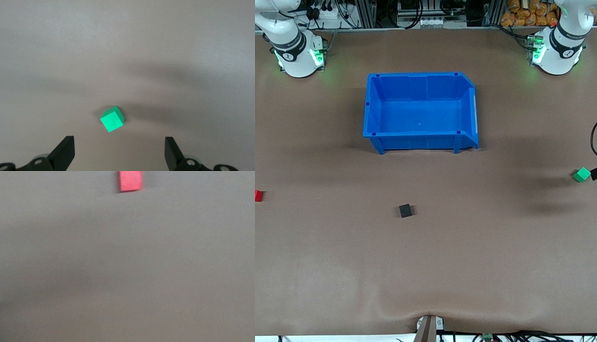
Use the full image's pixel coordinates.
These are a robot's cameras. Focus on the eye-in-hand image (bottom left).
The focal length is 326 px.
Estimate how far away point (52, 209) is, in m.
0.577
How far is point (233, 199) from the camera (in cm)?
56.5
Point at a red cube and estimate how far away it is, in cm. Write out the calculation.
Location: (131, 179)
Opposite edges: (118, 180), (142, 179)
Size in the image = sqrt((142 - 118)^2 + (180 - 179)^2) = 24 px
Actual size: about 3.9 cm
Distance = focal length * actual size / size in the image = 326 * 3.9 / 24 = 53.0 cm
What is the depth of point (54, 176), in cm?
55.8
